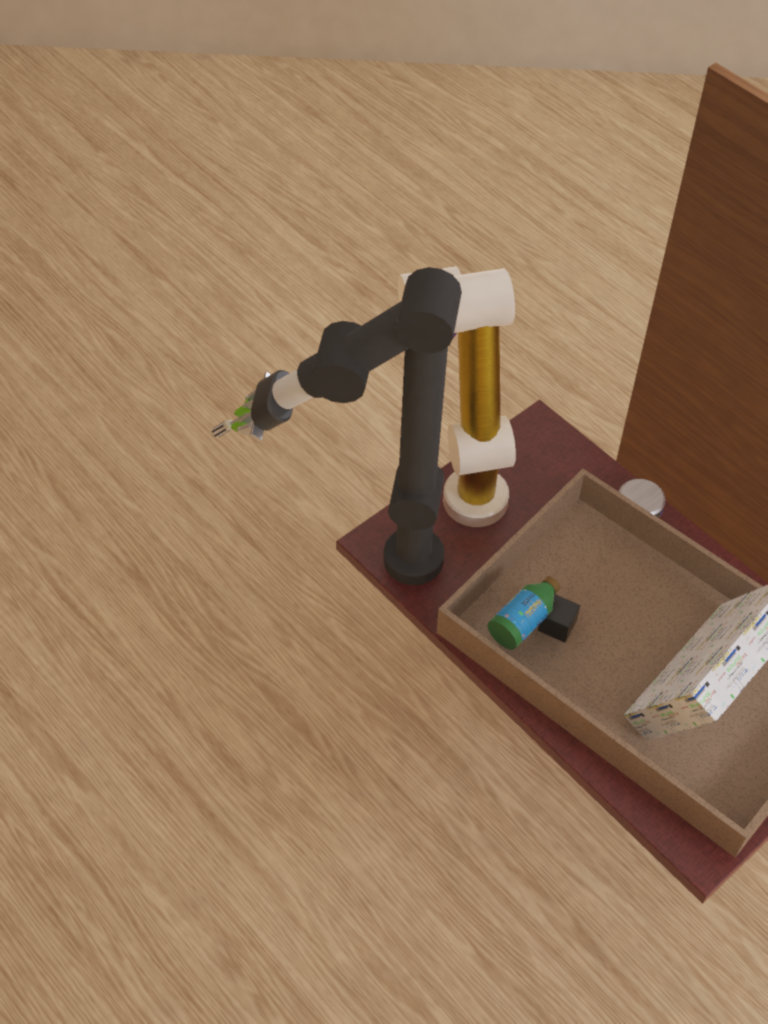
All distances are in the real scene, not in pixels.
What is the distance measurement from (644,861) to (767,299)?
116.9cm

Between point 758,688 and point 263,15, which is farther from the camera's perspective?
point 263,15

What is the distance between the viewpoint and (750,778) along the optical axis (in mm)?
2122

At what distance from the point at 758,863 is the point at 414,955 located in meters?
0.739

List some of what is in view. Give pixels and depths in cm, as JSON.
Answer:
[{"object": "block", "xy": [560, 619], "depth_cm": 223.5}]

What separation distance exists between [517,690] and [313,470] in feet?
4.250

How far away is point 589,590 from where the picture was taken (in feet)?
7.648

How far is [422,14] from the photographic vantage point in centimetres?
424.1

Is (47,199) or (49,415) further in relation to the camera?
(47,199)

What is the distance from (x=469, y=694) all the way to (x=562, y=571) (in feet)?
2.368

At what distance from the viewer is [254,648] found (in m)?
3.064

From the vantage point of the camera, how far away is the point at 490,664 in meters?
2.216

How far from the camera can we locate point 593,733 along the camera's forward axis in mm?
2115

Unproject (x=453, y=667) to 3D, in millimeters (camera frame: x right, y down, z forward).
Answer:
(158, 353, 3038)

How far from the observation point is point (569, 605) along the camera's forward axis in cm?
225.2

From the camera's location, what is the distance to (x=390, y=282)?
12.385ft

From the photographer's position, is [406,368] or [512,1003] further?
[512,1003]

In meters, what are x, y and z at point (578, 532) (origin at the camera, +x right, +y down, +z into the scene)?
(0.350, 0.037, 2.405)
